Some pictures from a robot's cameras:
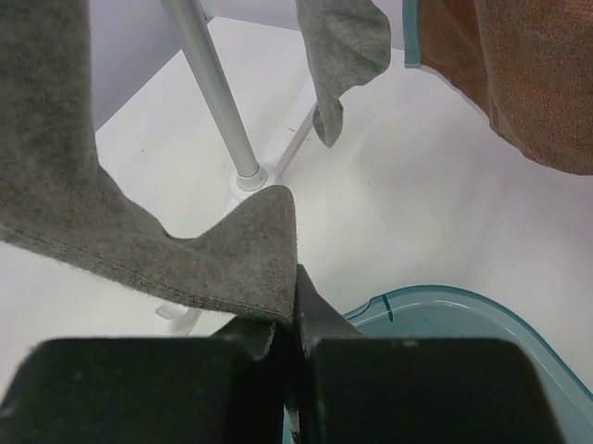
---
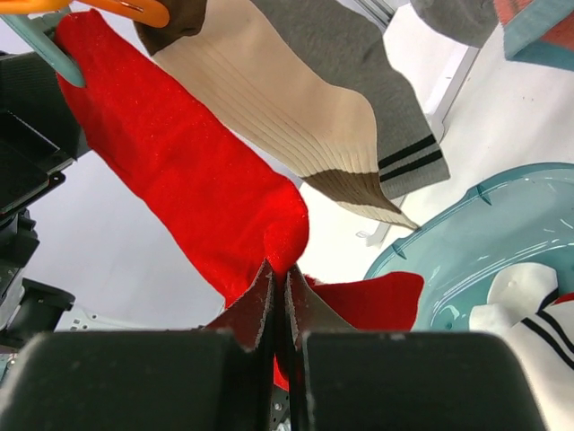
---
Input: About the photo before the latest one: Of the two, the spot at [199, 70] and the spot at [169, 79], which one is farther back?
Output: the spot at [169, 79]
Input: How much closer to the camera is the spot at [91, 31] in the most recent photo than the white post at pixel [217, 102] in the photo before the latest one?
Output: 155 millimeters
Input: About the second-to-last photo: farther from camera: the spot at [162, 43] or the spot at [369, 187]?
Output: the spot at [162, 43]
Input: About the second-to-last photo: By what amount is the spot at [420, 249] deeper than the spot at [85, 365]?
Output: about 334 millimeters
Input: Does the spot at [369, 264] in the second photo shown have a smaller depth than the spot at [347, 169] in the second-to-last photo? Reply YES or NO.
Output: NO
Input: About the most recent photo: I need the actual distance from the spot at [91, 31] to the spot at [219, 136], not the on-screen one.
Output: about 72 millimeters
